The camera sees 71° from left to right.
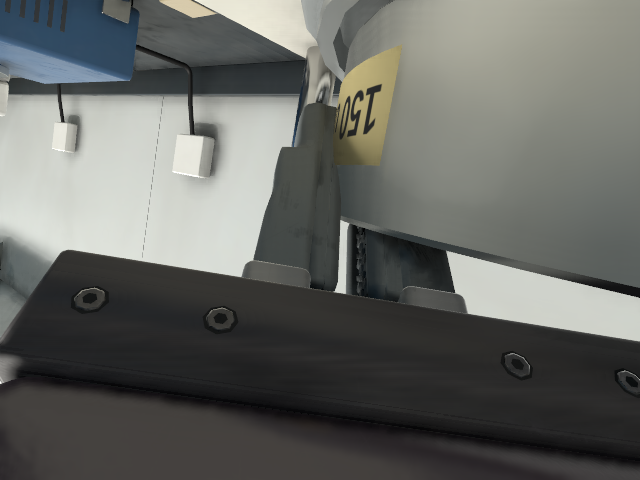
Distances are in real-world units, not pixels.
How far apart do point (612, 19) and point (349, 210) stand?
0.190 feet

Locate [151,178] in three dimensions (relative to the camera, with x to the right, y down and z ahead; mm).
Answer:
(-340, -124, 905)

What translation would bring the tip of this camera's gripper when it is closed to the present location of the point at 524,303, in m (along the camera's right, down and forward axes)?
(0.201, 0.096, 0.310)

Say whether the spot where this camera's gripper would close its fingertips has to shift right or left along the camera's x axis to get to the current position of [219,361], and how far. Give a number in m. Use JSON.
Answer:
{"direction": "left", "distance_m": 0.022}

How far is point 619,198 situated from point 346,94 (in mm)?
72

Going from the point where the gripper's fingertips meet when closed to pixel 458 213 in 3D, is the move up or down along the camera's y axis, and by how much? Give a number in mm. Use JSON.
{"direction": "down", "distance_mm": 26}

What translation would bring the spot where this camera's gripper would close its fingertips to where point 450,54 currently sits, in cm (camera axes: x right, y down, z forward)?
(1.4, -0.1, -7.2)

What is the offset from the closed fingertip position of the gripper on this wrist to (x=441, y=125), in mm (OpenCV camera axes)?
(12, 11, -72)

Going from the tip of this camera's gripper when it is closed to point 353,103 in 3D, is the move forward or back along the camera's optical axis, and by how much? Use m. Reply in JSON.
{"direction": "back", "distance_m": 0.043}

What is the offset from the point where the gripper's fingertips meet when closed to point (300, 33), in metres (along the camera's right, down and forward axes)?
(-0.018, -0.061, 0.050)

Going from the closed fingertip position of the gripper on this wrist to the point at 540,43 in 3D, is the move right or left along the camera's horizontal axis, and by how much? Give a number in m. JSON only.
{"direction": "right", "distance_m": 0.023}

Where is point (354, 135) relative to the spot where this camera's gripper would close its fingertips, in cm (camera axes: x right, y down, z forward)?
(-0.1, 0.7, -4.7)

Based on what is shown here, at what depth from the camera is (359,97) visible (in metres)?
0.103

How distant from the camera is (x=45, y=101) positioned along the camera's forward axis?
4.118 feet

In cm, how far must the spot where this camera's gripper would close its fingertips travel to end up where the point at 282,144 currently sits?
54.5

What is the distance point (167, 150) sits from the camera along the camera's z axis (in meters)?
0.872

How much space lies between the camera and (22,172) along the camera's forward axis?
135.3cm

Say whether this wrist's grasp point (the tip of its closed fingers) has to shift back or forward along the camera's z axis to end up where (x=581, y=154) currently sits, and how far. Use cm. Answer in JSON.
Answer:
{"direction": "back", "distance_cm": 8.9}

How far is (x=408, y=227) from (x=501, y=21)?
3.6cm

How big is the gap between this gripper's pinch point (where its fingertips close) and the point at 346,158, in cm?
4.5
